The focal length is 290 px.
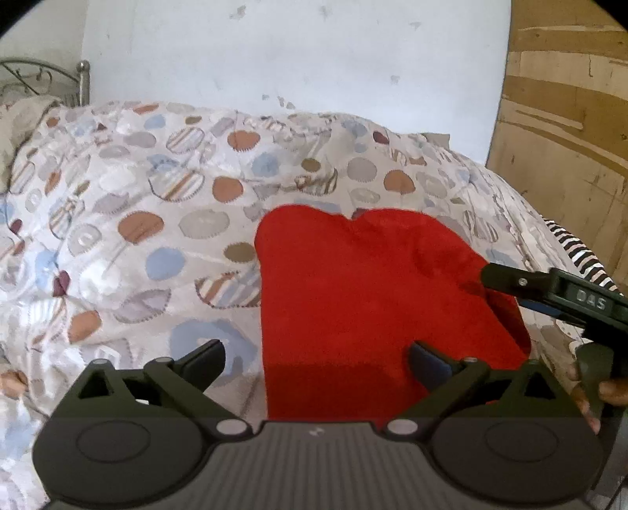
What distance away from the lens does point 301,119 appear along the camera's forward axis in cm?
66.9

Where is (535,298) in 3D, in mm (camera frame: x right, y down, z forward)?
(137, 16, 145)

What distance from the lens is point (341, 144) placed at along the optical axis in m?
0.532

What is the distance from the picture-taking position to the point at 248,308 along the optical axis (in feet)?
0.838

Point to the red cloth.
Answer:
(377, 298)

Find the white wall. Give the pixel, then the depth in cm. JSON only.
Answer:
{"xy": [294, 59], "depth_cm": 108.5}

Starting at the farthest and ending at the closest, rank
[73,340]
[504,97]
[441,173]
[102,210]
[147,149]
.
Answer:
1. [504,97]
2. [441,173]
3. [147,149]
4. [102,210]
5. [73,340]

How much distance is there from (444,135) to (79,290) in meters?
1.338

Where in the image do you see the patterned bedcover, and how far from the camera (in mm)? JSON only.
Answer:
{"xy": [137, 220], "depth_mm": 326}

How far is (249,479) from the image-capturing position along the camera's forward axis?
1.65 inches

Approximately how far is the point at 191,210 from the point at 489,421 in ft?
1.312

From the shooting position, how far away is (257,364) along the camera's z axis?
0.685 ft

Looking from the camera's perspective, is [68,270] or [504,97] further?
[504,97]

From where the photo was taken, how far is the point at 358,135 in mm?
566

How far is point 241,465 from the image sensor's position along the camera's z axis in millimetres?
46

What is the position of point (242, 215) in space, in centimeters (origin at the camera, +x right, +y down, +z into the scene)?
(-10.4, -7.9, 38.6)

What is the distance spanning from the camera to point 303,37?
1.020 metres

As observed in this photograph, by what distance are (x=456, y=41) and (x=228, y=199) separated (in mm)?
1451

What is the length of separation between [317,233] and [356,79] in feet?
4.148
